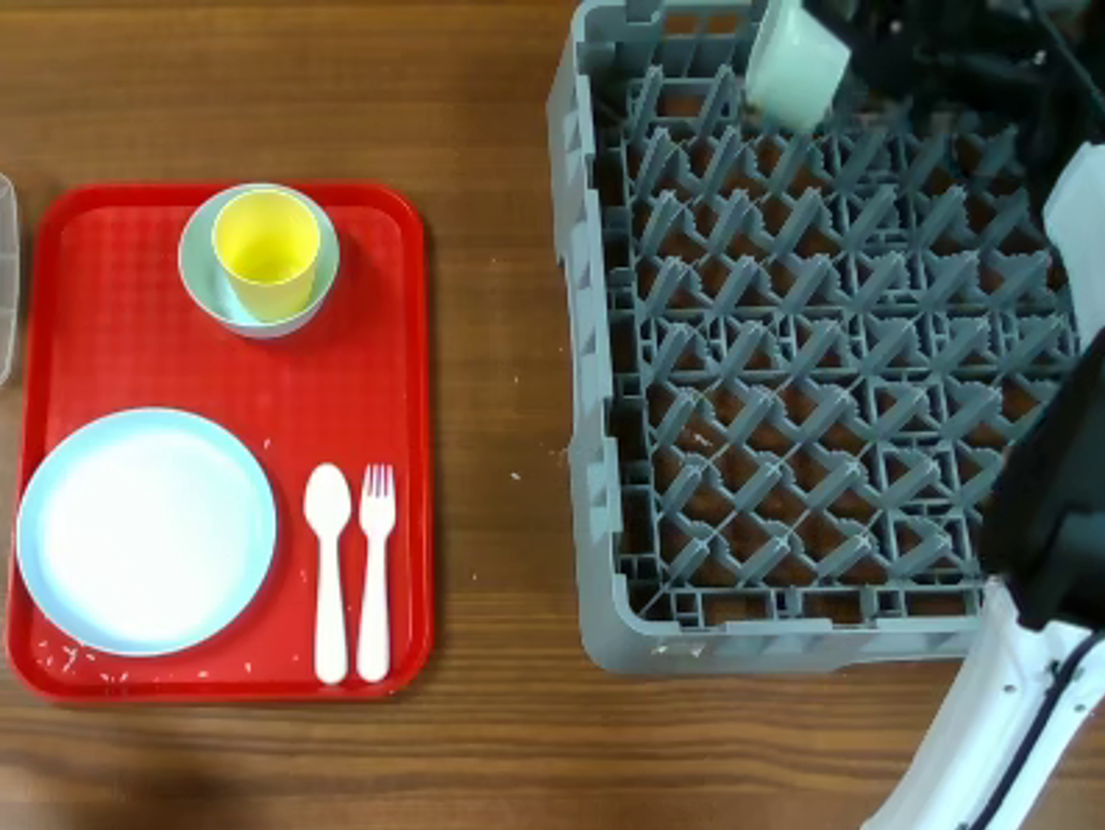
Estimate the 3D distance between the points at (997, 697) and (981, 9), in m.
0.40
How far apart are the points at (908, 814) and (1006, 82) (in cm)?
43.1
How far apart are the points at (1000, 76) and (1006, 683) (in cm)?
37.4
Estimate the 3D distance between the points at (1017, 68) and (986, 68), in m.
0.02
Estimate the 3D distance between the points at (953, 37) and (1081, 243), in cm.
15.7
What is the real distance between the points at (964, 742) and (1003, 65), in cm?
40.2
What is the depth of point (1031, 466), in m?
0.58
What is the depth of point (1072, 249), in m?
0.67
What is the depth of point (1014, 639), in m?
0.59
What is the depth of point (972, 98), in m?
0.77
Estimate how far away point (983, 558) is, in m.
0.61
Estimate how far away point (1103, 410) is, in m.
0.54
